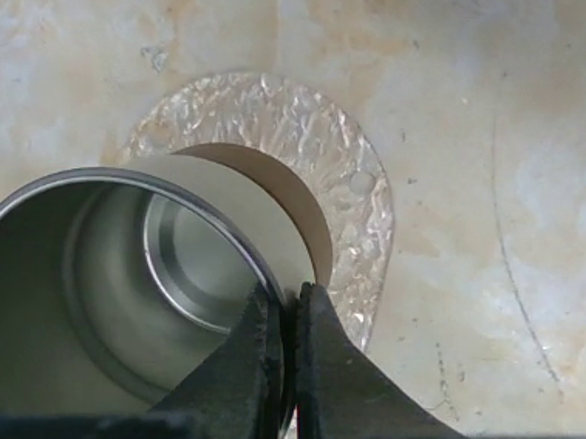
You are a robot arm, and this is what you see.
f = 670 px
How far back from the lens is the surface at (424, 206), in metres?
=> 0.252
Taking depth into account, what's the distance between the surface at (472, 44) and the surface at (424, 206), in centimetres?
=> 6.2
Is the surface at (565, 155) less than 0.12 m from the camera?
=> no
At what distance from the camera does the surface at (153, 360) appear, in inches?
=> 7.3
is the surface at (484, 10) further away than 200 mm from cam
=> yes
